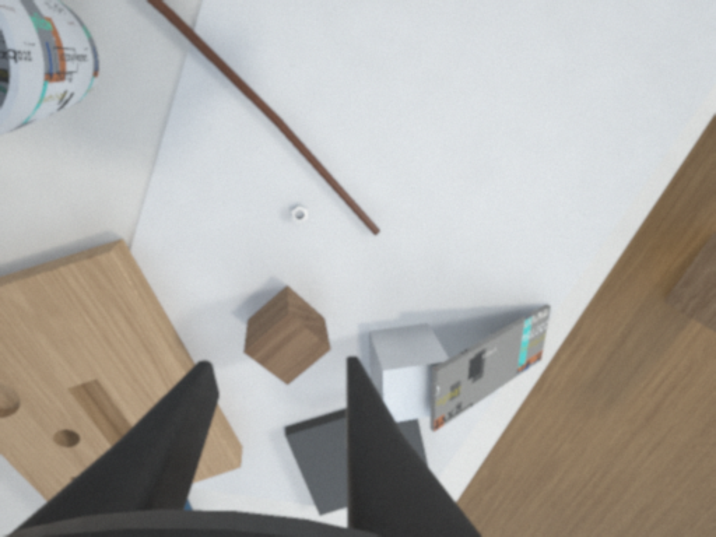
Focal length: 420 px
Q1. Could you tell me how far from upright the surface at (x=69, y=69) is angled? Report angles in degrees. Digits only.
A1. 5

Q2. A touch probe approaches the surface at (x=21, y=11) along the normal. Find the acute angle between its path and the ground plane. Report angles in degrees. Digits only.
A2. 3

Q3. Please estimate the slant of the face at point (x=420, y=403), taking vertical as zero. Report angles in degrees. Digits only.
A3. 90

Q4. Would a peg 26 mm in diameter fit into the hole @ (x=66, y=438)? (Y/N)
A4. N

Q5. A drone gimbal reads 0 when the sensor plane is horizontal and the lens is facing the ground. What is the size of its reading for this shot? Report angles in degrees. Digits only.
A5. 27

